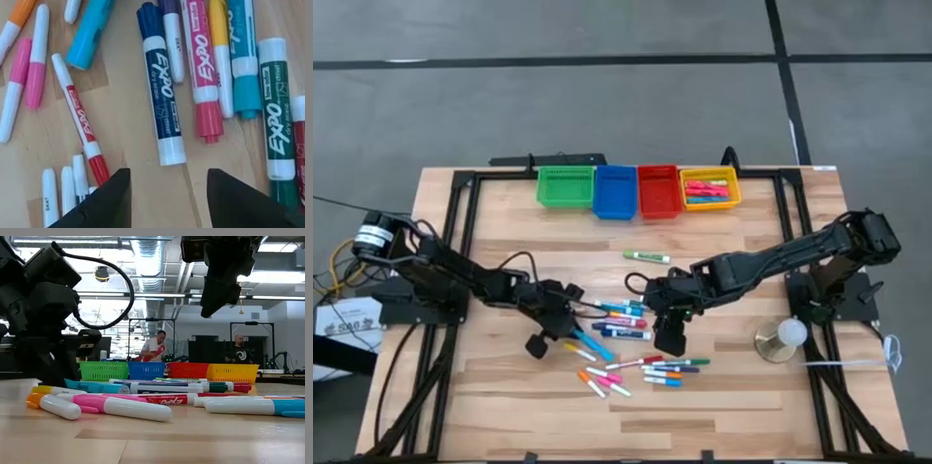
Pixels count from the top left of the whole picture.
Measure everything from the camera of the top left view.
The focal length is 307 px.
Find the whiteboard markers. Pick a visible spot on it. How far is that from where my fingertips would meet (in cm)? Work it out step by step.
Where the fingertips would meet: at (169, 178), depth ≈ 10.9 cm
Whiteboard markers: at (209, 67), depth ≈ 20.9 cm
Ahead = object depth - fingertip depth = 20.9 - 10.9 = 10.0 cm
Right of the fingertips ≈ 3.7 cm
Down from the fingertips ≈ -5.9 cm
Straight-line distance = √(ahead² + right² + down²) = √(10.0² + 3.7² + (-5.9)²) = 12.2 cm
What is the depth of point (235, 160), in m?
0.22
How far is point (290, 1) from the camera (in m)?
0.22
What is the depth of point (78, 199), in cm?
23.3
